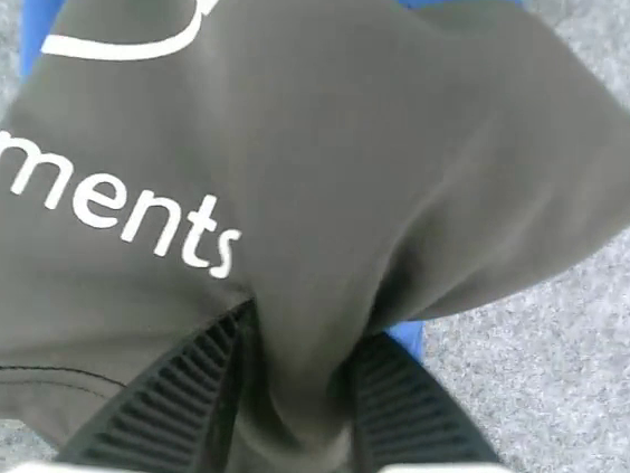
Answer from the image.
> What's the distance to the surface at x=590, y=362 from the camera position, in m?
0.201 meters
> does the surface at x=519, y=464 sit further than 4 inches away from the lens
Yep
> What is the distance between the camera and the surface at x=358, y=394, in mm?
98 millimeters
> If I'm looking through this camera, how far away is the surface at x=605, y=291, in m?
0.196 meters
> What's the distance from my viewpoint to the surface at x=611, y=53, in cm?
17.8 centimeters
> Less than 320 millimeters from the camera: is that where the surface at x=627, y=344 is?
Yep
